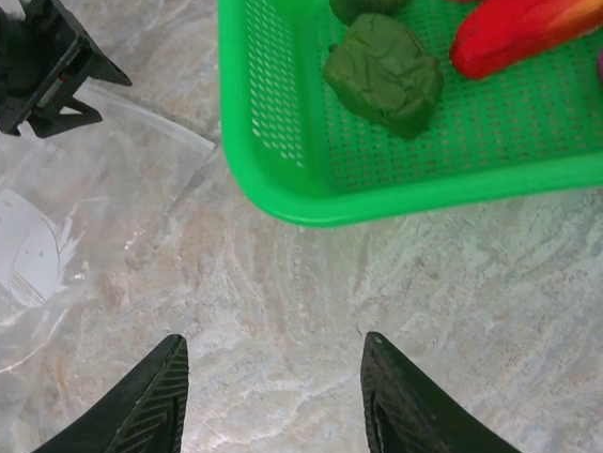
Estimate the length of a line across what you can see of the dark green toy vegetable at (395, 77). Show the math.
Actual size ≈ 7.9 cm
Endpoints: (336, 47), (440, 100)
Size in the image = sqrt((440 - 336)^2 + (100 - 47)^2) = 117 px
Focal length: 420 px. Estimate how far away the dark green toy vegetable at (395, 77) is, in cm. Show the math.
Depth = focal length * actual size / size in the image = 420 * 7.9 / 117 = 28.4 cm
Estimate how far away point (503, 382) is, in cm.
26.0
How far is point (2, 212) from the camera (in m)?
0.45
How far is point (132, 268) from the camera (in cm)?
37.8
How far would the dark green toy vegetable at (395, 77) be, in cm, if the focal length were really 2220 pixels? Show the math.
Depth = focal length * actual size / size in the image = 2220 * 7.9 / 117 = 149.9 cm
